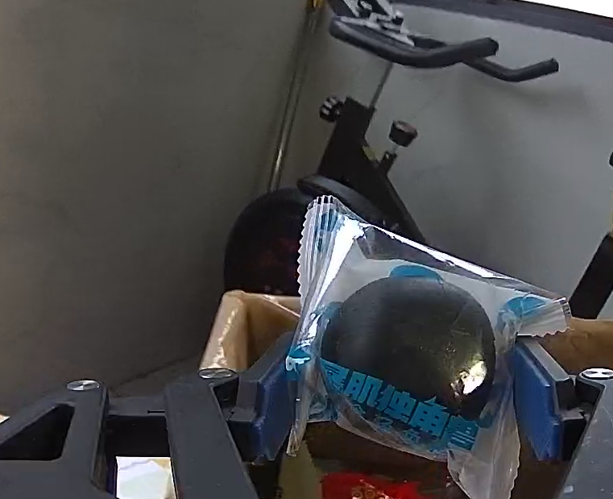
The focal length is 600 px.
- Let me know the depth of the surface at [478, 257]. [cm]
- around 136.8 cm
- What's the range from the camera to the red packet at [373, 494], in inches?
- around 13.3 in
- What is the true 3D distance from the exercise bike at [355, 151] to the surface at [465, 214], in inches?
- around 13.3 in
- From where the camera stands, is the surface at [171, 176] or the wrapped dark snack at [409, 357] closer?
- the wrapped dark snack at [409, 357]
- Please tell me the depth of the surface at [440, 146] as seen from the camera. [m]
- around 1.389 m
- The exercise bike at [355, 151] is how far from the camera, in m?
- around 1.208 m
